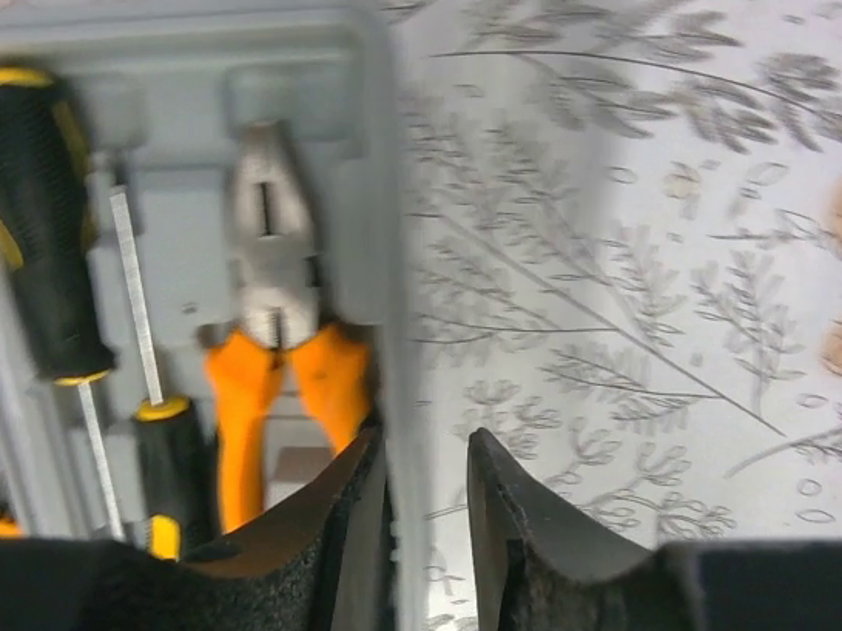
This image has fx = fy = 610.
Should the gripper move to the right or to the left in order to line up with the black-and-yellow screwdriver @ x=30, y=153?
Left

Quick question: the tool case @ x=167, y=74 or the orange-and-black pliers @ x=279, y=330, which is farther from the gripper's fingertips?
The tool case

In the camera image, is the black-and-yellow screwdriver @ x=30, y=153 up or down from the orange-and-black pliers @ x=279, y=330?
Up

